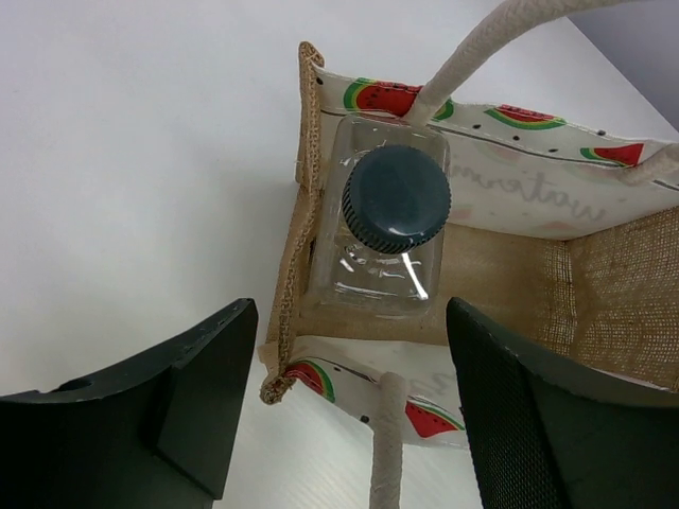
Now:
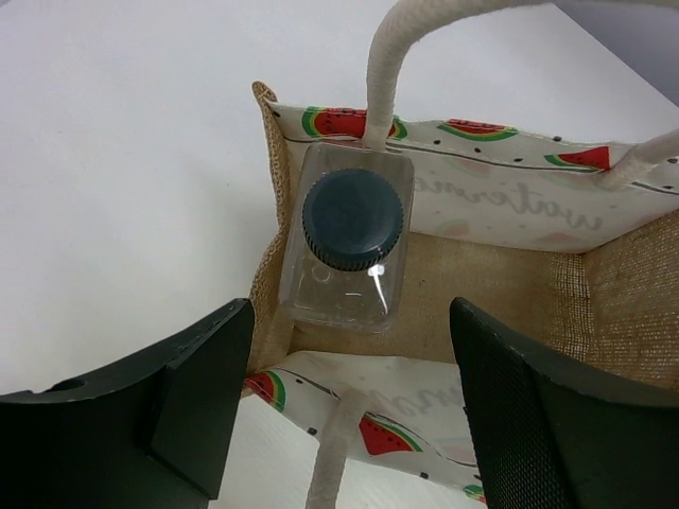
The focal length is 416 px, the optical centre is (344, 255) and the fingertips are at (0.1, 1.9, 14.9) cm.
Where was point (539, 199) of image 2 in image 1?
[551, 189]
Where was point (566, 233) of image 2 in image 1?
[564, 222]
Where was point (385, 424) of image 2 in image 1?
[426, 406]
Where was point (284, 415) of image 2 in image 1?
[336, 405]
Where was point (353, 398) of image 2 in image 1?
[395, 382]
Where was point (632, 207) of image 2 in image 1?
[640, 201]
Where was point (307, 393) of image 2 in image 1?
[348, 381]
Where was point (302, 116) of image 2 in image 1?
[348, 87]
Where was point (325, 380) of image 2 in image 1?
[357, 366]
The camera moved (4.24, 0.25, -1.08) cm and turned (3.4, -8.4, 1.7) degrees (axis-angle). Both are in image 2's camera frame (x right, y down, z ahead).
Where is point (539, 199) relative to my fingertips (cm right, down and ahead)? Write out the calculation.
Same point in image 1: (551, 189)
Lens distortion: small
Corrected for the turn = (551, 189) rotated by (-3.4, 8.4, -1.7) degrees = (630, 202)
Shift in x = 630 − 539 = 91 px
Pixels from centre = 630 − 344 = 286 px
Depth = (focal length × move right − pixels from centre × move ahead) / shift = (416 × 4.24 − 286 × (-1.08)) / 91 = (1763.84 − (-308.88)) / 91 = 2072.72 / 91 = 22.8 cm
Right of the camera = (x − centre x) × depth / focal length = (539 − 344) × 22.8 / 416 = 10.7 cm
Down from the camera = (y − centre y) × depth / focal length = (199 − 255) × 22.8 / 416 = -3.1 cm
From the fingertips = (right, down, depth) − fingertips = (10.7, -3.1, 22.8) − (0.1, 1.9, 14.9) = (10.6, -5.0, 7.9) cm
Between the fingers? no
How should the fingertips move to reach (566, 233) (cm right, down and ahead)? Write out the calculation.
Same point in image 1: (564, 222)
Lens distortion: small
Corrected for the turn = (564, 222) rotated by (-3.4, 8.4, -1.7) degrees = (647, 237)
Shift in x = 647 − 566 = 81 px
Pixels from centre = 647 − 344 = 303 px
Depth = (focal length × move right − pixels from centre × move ahead) / shift = (416 × 4.24 − 303 × (-1.08)) / 81 = (1763.84 − (-327.24)) / 81 = 2091.08 / 81 = 25.8 cm
Right of the camera = (x − centre x) × depth / focal length = (566 − 344) × 25.8 / 416 = 13.8 cm
Down from the camera = (y − centre y) × depth / focal length = (233 − 255) × 25.8 / 416 = -1.4 cm
From the fingertips = (right, down, depth) − fingertips = (13.8, -1.4, 25.8) − (0.1, 1.9, 14.9) = (13.7, -3.3, 10.9) cm
Between the fingers? no
